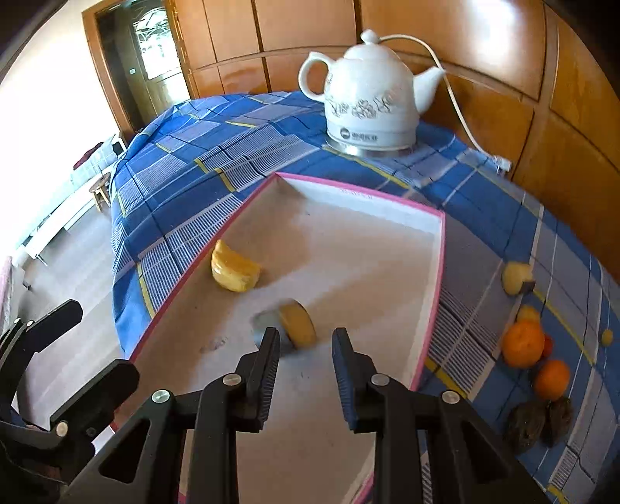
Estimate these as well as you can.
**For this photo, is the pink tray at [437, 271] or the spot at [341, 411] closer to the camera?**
The spot at [341, 411]

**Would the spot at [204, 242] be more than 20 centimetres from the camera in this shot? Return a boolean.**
True

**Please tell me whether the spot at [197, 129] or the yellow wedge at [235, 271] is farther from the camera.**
The spot at [197, 129]

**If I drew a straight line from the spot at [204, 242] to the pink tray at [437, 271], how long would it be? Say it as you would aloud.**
Twenty-three centimetres

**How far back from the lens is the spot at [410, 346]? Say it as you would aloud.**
Sixteen centimetres

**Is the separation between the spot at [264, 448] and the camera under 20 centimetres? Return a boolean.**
True

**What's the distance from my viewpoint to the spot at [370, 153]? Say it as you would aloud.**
Thirty-one centimetres

